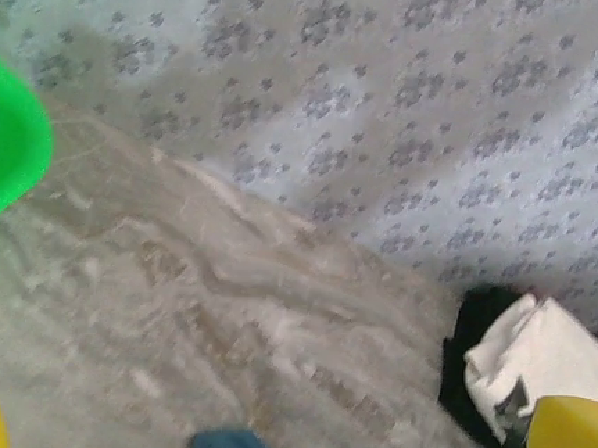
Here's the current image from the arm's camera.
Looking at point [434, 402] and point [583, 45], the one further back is point [434, 402].
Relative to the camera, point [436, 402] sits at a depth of 27.0 inches.
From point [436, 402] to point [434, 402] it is 0.1 inches.
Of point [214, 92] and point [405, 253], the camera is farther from point [405, 253].
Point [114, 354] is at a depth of 17.6 inches.
